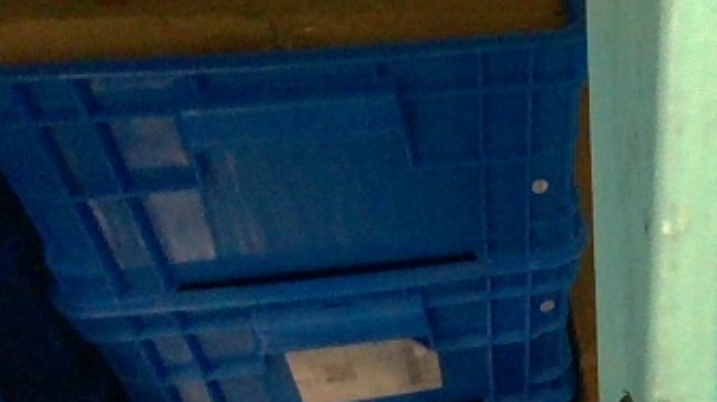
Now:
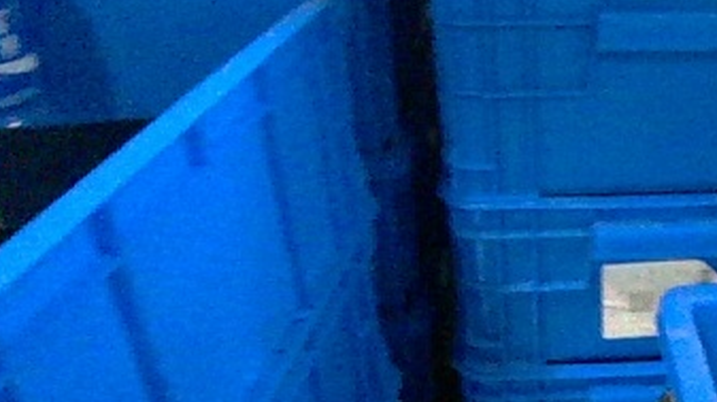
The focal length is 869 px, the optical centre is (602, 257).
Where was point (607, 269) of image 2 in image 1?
[286, 354]
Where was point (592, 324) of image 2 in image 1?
[286, 398]
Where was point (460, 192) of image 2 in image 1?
[72, 298]
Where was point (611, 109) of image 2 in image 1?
[240, 200]
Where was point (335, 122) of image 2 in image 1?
out of view
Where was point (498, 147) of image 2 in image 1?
[105, 250]
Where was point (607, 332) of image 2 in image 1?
out of view
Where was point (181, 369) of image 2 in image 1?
out of view
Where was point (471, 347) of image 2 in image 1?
out of view
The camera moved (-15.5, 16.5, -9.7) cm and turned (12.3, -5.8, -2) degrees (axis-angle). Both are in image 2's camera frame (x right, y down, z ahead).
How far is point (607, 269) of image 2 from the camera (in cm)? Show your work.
In image 1: (286, 354)
Lens distortion: small
With the camera's turn undone = (286, 354) rotated by (-12.3, 5.8, 2) degrees = (364, 534)
Disparity in y = 534 − 269 = 265 px
Pixels from centre = 534 − 257 = 277 px
Depth = (focal length × move down − pixels from centre × move ahead) ÷ disparity = (869 × 16.5 − 277 × (-9.7)) ÷ 265 = (14338.5 − (-2686.9)) ÷ 265 = 17025.4 ÷ 265 = 64.2 cm
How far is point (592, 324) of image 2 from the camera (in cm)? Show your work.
In image 1: (286, 398)
Lens distortion: small
With the camera's turn undone = (286, 398) rotated by (-12.3, 5.8, 2) degrees = (359, 581)
Disparity in y = 581 − 324 = 257 px
Pixels from centre = 581 − 257 = 324 px
Depth = (focal length × move down − pixels from centre × move ahead) ÷ disparity = (869 × 16.5 − 324 × (-9.7)) ÷ 257 = (14338.5 − (-3142.8)) ÷ 257 = 17481.3 ÷ 257 = 68.0 cm
